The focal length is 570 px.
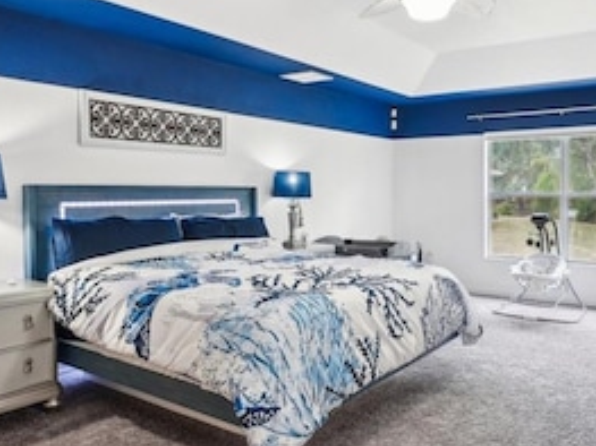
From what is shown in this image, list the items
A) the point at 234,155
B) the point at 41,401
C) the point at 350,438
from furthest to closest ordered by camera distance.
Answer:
the point at 234,155, the point at 41,401, the point at 350,438

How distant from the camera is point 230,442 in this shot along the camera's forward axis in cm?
297

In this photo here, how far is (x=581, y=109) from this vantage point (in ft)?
18.7

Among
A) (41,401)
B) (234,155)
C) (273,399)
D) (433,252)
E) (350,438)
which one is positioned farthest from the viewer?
(433,252)

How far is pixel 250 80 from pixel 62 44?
176 centimetres

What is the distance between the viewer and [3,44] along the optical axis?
3791mm

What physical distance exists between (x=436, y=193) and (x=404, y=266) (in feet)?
11.2

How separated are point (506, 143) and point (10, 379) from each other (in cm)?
539

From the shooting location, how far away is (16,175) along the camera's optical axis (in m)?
3.89

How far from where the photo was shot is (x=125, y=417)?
3.38 meters

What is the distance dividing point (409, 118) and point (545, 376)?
4.16 m

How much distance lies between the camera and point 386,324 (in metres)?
3.05

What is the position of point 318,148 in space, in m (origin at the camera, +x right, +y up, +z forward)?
(0.27, 0.82, 6.12)

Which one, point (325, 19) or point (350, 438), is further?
point (325, 19)

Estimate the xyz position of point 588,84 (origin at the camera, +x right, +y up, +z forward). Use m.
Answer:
(3.06, 1.46, 5.55)

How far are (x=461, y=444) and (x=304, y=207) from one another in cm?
348

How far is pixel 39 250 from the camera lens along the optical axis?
395 centimetres

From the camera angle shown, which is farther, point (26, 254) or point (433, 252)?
point (433, 252)

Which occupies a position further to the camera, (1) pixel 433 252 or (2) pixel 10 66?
(1) pixel 433 252

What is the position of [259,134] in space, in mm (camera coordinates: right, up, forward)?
(-322, 860, 5473)

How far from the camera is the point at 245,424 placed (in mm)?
2389

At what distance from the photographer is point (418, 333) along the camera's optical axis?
324cm

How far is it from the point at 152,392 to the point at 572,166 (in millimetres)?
5046
